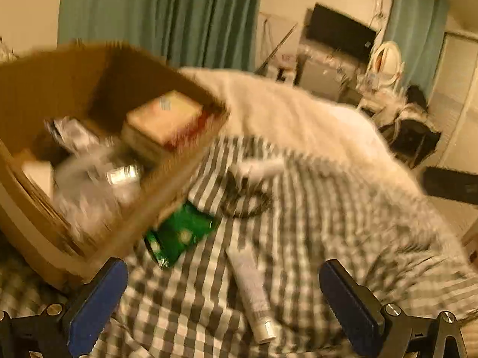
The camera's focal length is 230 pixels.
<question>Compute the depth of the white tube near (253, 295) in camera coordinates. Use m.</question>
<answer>0.213 meters or so.</answer>
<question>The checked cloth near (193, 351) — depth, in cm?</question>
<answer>17.4 centimeters.</answer>
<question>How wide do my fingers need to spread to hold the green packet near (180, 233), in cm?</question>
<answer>I'd estimate 4.3 centimeters.</answer>
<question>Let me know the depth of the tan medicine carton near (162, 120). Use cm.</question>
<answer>The depth is 24.4 centimeters.</answer>
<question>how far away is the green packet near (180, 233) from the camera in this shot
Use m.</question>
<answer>Approximately 0.253 meters.</answer>
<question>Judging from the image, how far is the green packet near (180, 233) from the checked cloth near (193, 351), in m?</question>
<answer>Looks like 0.127 meters.</answer>
